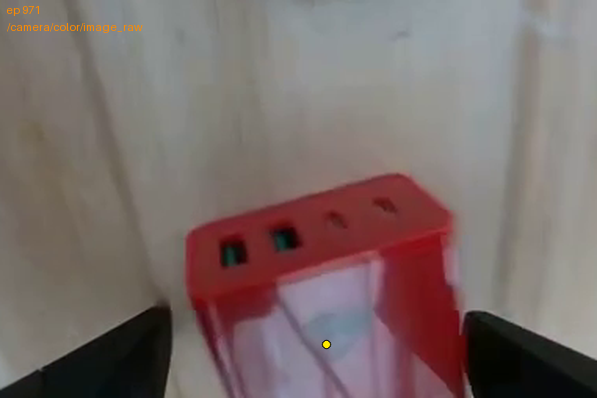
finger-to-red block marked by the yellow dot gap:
2.4 cm.
